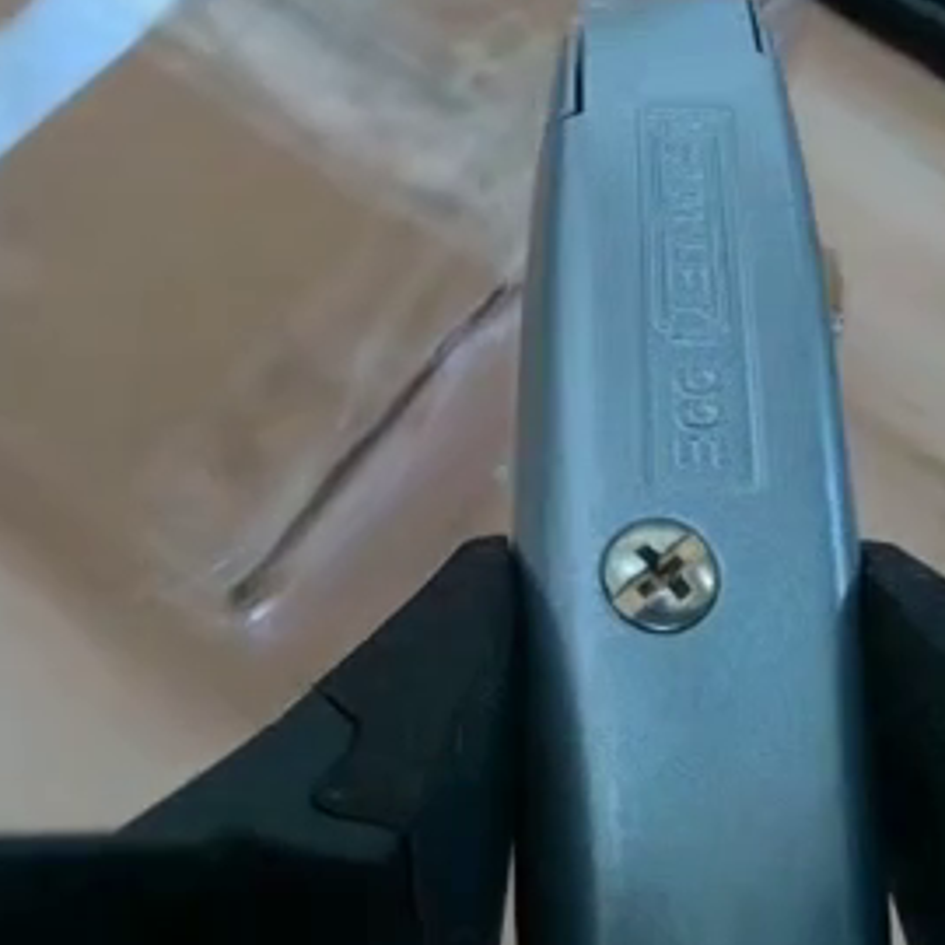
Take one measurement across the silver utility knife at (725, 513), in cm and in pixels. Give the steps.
Real span ≈ 2.7 cm
Opposite edges: (516, 528), (848, 505)
Apparent span = sqrt((848 - 516)^2 + (528 - 505)^2) = 333 px
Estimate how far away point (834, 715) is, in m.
0.085
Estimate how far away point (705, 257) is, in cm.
10.2
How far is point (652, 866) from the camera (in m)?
0.080
